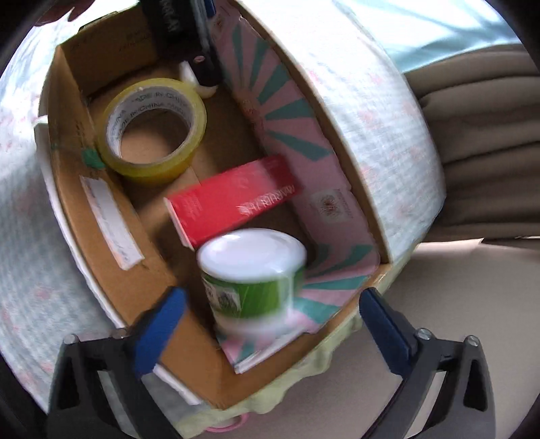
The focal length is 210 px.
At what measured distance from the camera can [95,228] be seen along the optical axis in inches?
3.19

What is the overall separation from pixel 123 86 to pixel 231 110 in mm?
133

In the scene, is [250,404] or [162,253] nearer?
[162,253]

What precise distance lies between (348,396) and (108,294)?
0.428 metres

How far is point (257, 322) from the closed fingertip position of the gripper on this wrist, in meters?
0.029

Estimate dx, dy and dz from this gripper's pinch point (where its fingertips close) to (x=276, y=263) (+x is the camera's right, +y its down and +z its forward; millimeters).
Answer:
(3, -15, 2)

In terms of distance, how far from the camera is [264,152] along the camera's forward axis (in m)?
0.198

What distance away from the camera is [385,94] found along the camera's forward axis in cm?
31.3

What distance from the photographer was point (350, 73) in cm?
27.4

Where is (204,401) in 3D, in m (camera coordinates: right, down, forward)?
(-0.039, 0.102, 0.087)

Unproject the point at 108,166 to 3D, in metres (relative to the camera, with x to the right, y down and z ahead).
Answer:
(-0.127, -0.050, 0.120)

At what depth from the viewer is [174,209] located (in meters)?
0.139

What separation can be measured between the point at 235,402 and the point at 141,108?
248 millimetres

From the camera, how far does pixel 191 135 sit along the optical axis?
0.472 feet

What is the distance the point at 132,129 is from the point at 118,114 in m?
0.033

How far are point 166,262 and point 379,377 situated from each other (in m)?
0.423

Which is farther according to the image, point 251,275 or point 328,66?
point 328,66

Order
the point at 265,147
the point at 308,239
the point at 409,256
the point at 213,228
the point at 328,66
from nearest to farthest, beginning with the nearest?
the point at 213,228 → the point at 265,147 → the point at 308,239 → the point at 328,66 → the point at 409,256

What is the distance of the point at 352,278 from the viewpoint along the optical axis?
15.5 cm

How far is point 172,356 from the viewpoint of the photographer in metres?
0.088

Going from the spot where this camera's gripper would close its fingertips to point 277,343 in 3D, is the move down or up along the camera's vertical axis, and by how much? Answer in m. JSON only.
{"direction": "down", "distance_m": 0.041}

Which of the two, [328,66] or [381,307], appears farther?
[328,66]

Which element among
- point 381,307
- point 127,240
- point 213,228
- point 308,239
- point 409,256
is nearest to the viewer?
point 381,307

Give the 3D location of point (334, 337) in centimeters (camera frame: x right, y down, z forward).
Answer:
(9.1, 15.2, 25.5)

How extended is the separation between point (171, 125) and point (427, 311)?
23.20 inches

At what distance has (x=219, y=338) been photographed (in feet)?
0.516

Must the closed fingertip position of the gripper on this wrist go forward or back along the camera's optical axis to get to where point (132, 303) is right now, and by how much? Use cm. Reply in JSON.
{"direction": "back", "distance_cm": 4.5}
